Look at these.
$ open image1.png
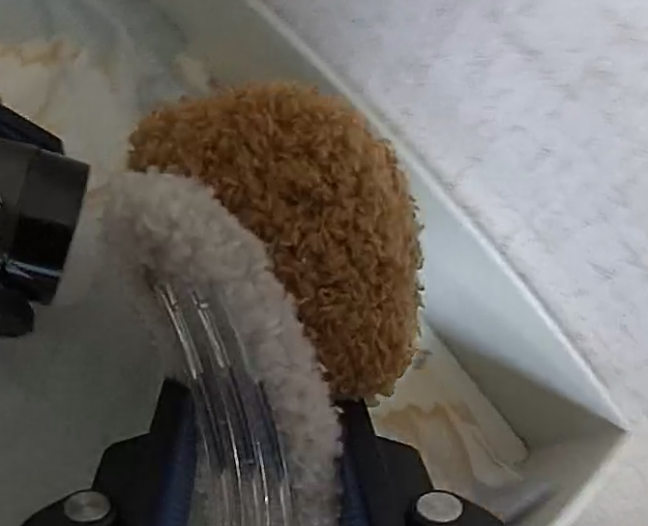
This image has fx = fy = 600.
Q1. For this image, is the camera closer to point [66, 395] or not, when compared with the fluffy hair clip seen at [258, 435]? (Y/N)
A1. N.

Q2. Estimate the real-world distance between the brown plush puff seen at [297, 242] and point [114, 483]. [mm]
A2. Best guess: 50 millimetres.

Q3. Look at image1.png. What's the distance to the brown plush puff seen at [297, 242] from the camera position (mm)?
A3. About 102 millimetres.

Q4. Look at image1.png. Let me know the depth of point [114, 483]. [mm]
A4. 81 millimetres or so.

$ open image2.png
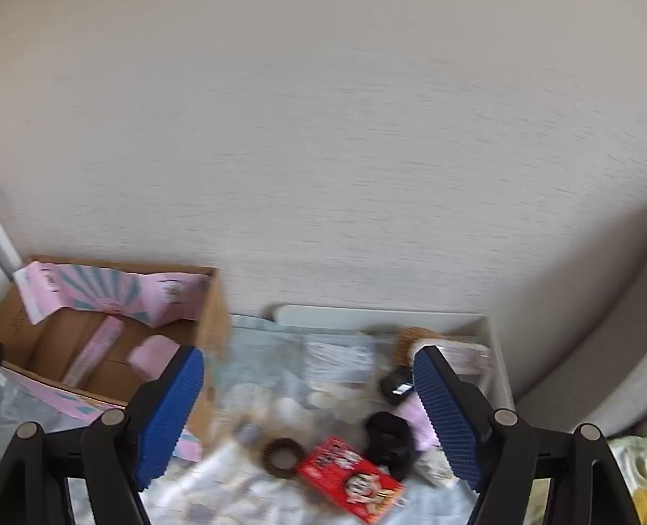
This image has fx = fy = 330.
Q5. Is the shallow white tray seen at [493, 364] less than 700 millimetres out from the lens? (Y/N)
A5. Y.

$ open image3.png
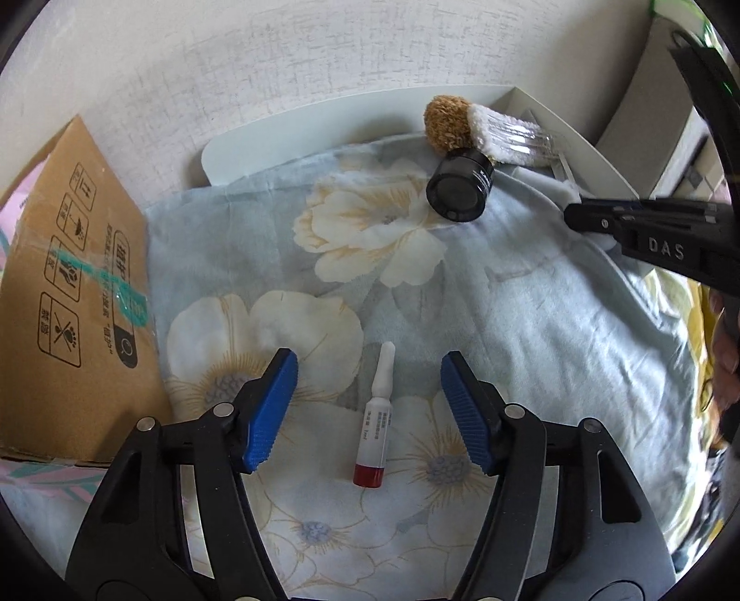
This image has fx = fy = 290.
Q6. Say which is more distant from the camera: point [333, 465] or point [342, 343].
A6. It would be point [342, 343].

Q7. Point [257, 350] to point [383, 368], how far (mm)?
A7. Just about 70 millimetres.

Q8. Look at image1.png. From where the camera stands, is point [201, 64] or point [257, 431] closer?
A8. Going with point [257, 431].

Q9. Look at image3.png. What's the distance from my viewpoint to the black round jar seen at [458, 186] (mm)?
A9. Around 161 millimetres.

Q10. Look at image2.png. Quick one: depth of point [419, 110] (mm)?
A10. Depth: 211 millimetres.

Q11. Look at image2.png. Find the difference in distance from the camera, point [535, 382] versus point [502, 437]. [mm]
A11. The gap is 387 millimetres.

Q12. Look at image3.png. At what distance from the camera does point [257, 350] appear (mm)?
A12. Point [257, 350] sits about 146 millimetres away.

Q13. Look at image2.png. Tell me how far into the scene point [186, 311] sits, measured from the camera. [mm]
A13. Roughly 343 millimetres from the viewpoint.

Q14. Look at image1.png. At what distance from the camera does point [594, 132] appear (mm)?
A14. 98 millimetres from the camera.

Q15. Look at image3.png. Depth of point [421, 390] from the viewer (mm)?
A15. It's 138 millimetres away.

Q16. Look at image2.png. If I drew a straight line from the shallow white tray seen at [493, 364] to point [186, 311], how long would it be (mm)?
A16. approx 351 millimetres

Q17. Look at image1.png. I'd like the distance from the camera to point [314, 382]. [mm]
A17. It's roughly 102 millimetres from the lens.

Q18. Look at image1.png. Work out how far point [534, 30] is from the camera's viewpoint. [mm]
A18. Roughly 96 millimetres from the viewpoint.

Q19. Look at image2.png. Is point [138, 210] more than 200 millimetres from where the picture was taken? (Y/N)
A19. Y.

